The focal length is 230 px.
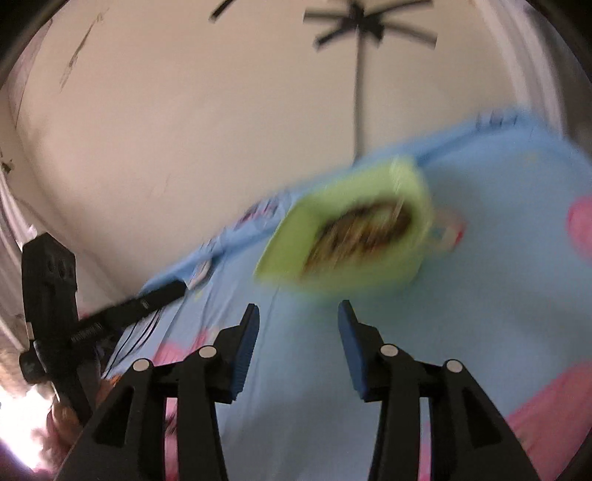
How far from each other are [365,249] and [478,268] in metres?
0.117

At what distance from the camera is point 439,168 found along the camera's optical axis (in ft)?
0.844

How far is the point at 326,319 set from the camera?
0.204 m

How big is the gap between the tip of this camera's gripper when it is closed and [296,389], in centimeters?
8.5

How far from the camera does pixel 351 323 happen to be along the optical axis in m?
0.096

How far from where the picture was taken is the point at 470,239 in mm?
166

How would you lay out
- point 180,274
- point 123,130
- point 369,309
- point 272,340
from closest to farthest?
point 369,309
point 272,340
point 123,130
point 180,274

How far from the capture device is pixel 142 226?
481 millimetres

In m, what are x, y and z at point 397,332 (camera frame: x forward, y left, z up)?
(0.155, -0.076, -0.062)

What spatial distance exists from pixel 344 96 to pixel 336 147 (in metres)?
0.088

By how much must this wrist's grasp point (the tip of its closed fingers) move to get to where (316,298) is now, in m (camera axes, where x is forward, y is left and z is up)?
(0.093, -0.017, -0.009)

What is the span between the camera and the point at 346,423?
0.400 ft

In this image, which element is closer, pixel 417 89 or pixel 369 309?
pixel 369 309

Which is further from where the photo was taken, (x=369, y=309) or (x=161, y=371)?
(x=369, y=309)

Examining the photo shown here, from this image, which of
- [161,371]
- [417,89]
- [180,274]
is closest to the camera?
[161,371]

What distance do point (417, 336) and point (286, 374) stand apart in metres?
0.115

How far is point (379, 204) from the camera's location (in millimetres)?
263

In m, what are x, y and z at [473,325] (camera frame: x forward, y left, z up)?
(0.119, -0.124, -0.052)

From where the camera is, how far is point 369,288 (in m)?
0.187

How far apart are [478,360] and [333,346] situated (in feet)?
0.386

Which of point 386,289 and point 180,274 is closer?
point 386,289

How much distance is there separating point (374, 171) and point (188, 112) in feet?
1.055

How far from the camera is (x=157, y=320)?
0.424m

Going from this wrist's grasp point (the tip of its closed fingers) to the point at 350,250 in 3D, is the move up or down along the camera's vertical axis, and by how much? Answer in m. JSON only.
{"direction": "up", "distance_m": 0.038}

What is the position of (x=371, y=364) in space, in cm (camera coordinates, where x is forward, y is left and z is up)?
(7.2, -2.6, -4.1)

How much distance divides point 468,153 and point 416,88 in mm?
129

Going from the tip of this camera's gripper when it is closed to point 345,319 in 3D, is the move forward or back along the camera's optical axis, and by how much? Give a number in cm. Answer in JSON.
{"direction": "back", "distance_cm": 2.8}
